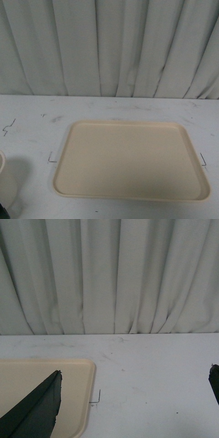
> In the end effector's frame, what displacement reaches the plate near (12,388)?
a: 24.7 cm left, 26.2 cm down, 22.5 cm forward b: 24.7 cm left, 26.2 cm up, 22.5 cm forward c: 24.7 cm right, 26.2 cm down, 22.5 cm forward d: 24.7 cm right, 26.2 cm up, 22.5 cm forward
a
